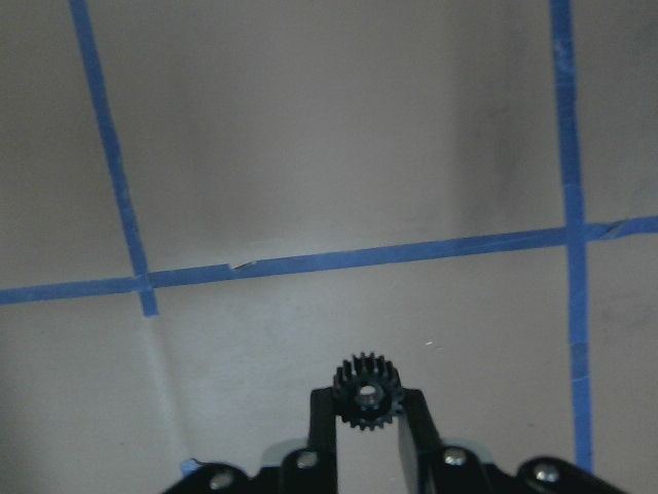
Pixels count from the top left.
**Question:** Does a 3.9 centimeters opening suffice to grasp the bearing gear at pixel (368, 393) across its width?
**Answer:** Yes.

**Question:** Could you estimate how far the bearing gear at pixel (368, 393) is from the camera? Answer in centimetres.
**Answer:** 15.4

